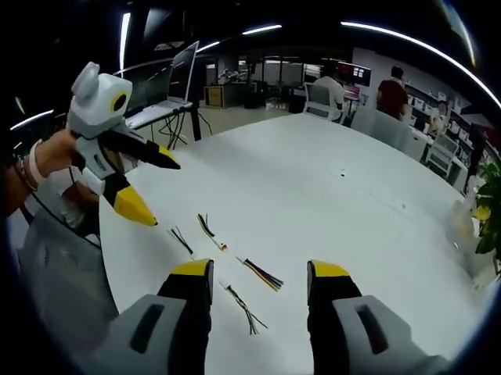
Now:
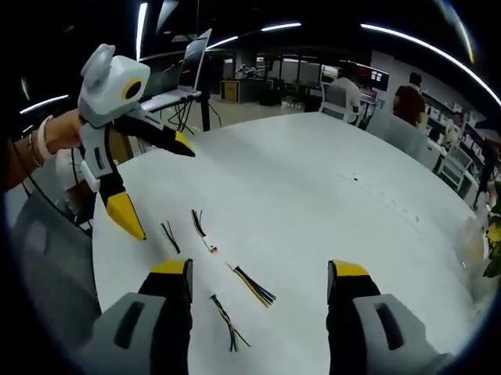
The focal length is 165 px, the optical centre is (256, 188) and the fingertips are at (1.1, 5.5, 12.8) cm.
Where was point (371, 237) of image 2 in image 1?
[362, 226]
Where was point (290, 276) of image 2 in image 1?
[292, 263]
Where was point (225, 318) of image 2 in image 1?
[241, 305]
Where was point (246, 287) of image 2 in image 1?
[256, 276]
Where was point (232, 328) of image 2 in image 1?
[249, 313]
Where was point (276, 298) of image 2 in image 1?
[283, 282]
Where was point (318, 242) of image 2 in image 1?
[315, 234]
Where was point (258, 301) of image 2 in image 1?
[268, 286]
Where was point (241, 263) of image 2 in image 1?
[249, 256]
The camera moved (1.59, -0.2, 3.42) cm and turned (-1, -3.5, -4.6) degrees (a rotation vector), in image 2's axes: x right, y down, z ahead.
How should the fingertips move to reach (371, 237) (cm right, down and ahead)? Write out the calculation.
In image 1: (362, 226)
Lens distortion: too large to triangulate
Estimated depth ≈ 23.5 cm
Right of the camera ≈ 20.7 cm
Down from the camera ≈ 8.9 cm
From the fingertips = (right, down, depth) − fingertips = (20.7, 8.9, 23.5) − (1.1, 5.5, 12.8) = (19.6, 3.4, 10.7) cm
Is that point where the fingertips would close? no
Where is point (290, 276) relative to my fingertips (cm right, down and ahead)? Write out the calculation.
In image 1: (292, 263)
Lens distortion: too large to triangulate
Estimated depth ≈ 19.2 cm
Right of the camera ≈ 4.4 cm
Down from the camera ≈ 11.7 cm
From the fingertips = (right, down, depth) − fingertips = (4.4, 11.7, 19.2) − (1.1, 5.5, 12.8) = (3.3, 6.2, 6.4) cm
Is that point where the fingertips would close? no
